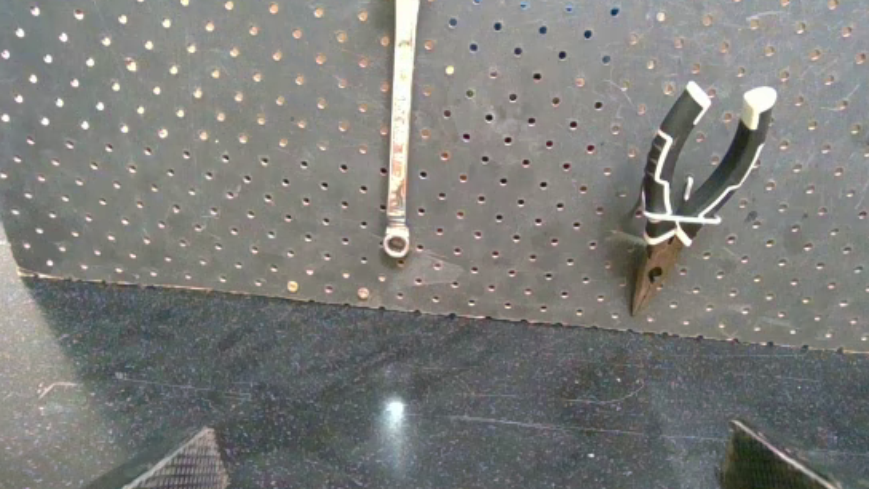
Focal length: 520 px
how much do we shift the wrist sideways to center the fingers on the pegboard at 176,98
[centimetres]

left by 19.6 cm

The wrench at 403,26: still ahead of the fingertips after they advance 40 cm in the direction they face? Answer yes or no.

no

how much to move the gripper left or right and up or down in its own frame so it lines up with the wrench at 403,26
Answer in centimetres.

left by 4.8 cm, up by 6.4 cm

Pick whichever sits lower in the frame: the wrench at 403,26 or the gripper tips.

the gripper tips

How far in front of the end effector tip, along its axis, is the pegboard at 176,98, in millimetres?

256 mm

